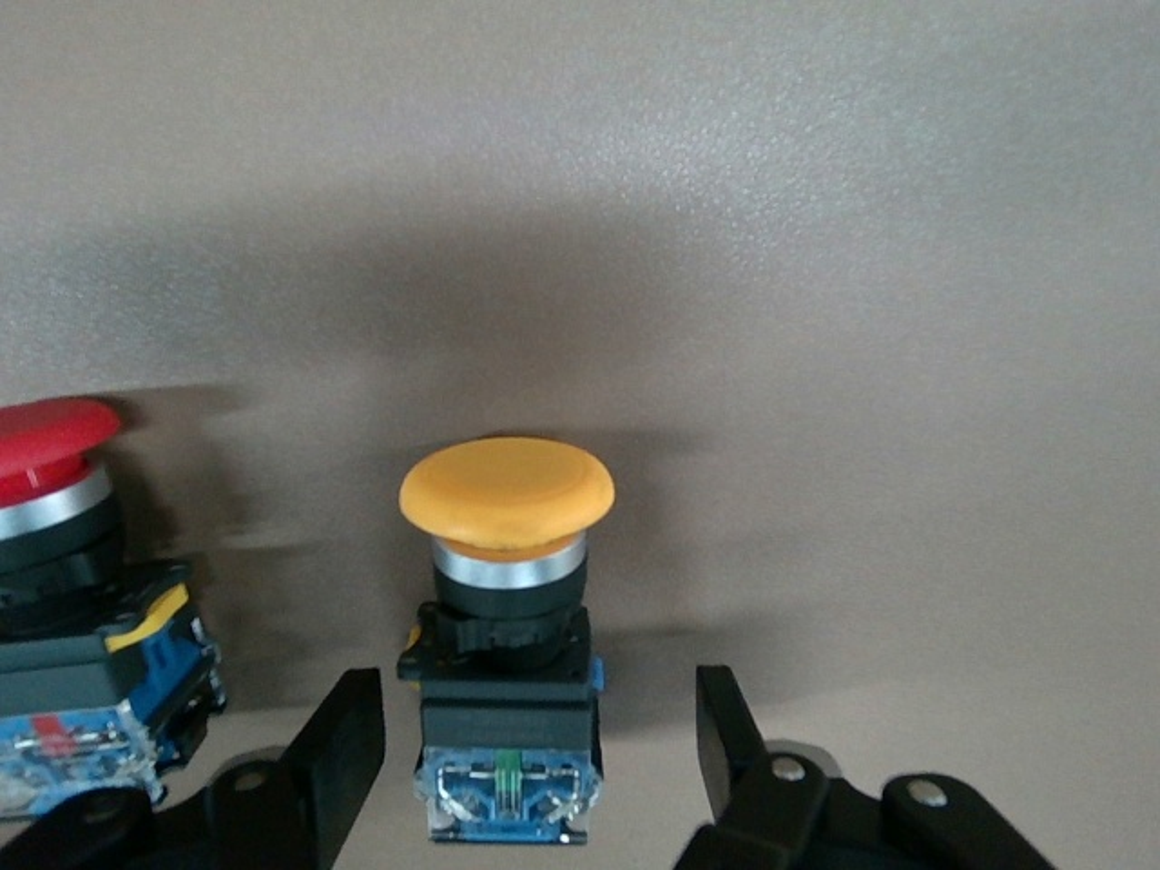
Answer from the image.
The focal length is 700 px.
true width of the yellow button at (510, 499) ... 39 mm
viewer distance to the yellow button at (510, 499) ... 124 mm
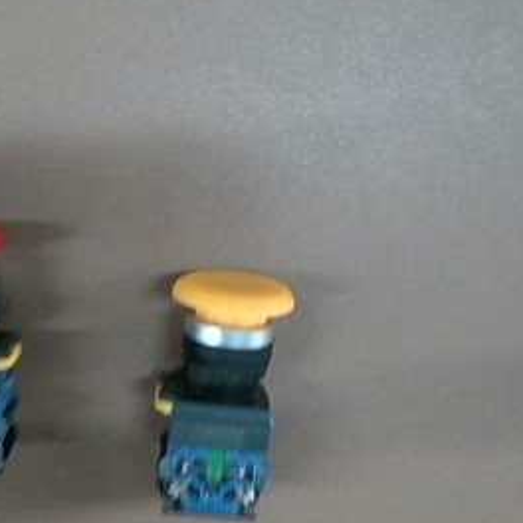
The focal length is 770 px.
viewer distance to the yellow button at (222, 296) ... 238 mm
